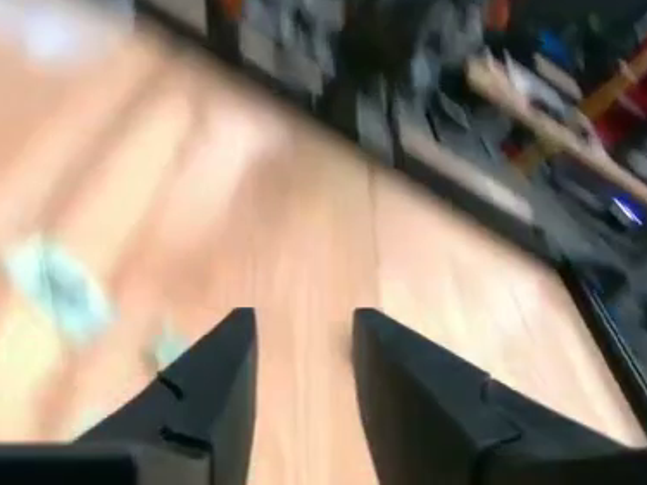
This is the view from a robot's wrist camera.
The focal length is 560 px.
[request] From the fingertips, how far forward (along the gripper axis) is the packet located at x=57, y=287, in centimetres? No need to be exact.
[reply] I'd say 16 centimetres.
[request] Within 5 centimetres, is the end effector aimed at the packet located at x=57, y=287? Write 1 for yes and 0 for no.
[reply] 0
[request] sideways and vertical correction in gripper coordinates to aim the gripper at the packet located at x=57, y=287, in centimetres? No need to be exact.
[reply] Move 10 centimetres left and 7 centimetres down.
